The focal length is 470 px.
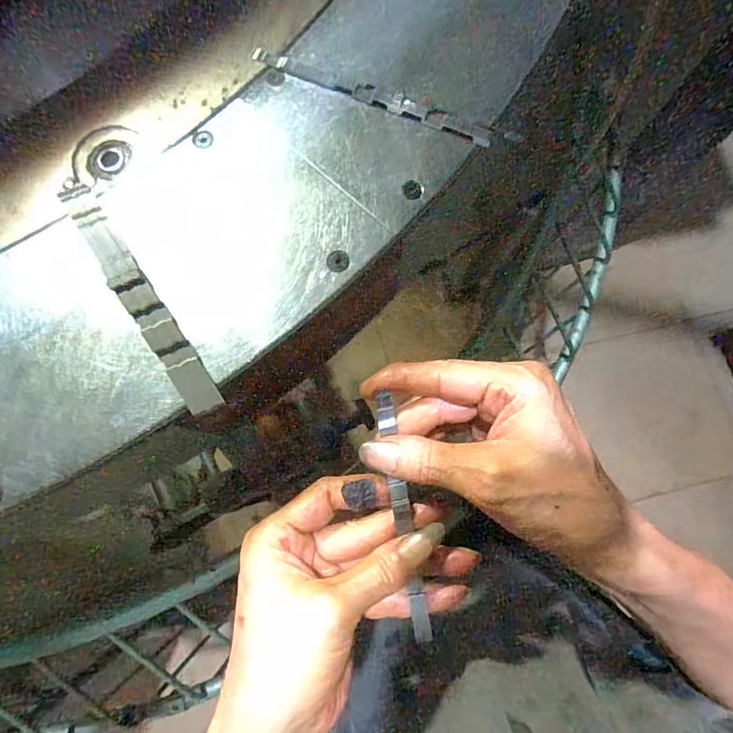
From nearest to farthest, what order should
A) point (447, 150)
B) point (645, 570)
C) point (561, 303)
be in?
point (645, 570) < point (447, 150) < point (561, 303)

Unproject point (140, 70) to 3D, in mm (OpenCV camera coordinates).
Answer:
(-124, -163, 259)

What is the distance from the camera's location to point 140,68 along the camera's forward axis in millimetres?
259

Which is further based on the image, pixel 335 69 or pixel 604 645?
pixel 604 645

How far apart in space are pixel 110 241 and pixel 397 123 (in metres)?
0.161

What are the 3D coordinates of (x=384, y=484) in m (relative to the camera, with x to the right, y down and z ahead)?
(0.010, 0.064, 0.252)

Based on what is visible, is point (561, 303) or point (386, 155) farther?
point (561, 303)

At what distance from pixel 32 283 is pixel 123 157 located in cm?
8.3

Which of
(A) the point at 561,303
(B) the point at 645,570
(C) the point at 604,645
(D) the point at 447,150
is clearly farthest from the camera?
(A) the point at 561,303

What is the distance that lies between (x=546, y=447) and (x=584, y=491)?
0.084 feet

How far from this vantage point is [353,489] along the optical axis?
250 mm

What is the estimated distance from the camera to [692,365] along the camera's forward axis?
4.747 ft

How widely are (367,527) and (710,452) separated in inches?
60.39

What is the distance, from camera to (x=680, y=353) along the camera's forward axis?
4.788ft

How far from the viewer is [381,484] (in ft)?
0.826

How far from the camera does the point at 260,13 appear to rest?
0.265 m

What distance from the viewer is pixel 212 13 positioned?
10.41 inches

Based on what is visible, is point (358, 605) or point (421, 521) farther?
point (421, 521)

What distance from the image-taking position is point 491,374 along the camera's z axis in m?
0.228

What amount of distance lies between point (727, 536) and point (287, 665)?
1597 millimetres

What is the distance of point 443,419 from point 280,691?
0.144 m

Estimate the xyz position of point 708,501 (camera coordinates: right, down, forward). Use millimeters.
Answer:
(1011, 399, 1385)

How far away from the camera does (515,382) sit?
0.225 metres
